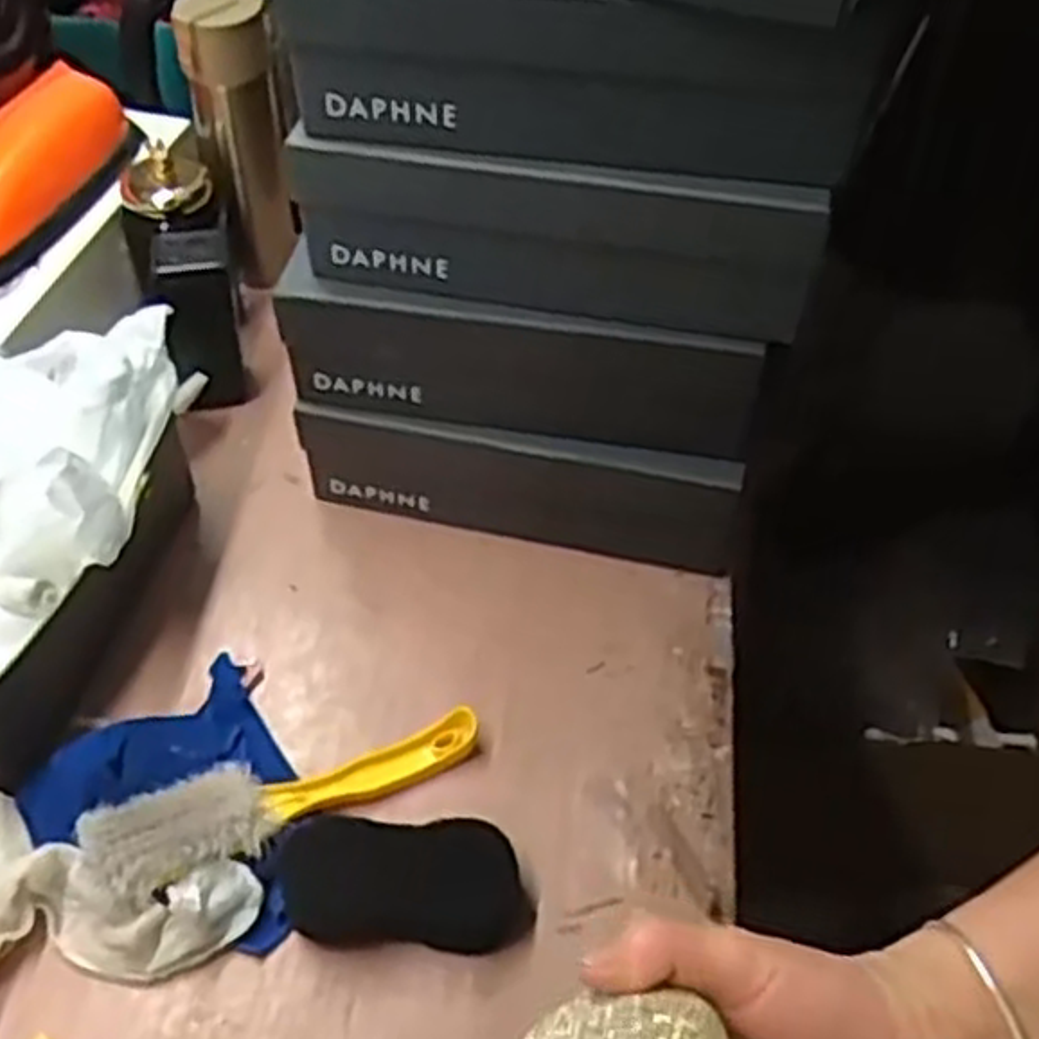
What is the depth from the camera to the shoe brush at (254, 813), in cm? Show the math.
Edge pixels: (90, 869), (469, 707)
Real size across the line of sight ≈ 23.8 cm
Size in pixels = √((469 − 90)² + (869 − 707)²) = 412 px
Focal length ≈ 1180 px
Distance = focal length × real size / size in pixels = 1180 × 23.8 / 412 = 68.2 cm
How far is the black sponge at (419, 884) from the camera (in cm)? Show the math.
Edge pixels: (273, 877), (528, 888)
Real size across the line of sight ≈ 14.0 cm
Size in pixels = √((528 − 273)² + (888 − 877)²) = 255 px
Distance = focal length × real size / size in pixels = 1180 × 14.0 / 255 = 64.8 cm
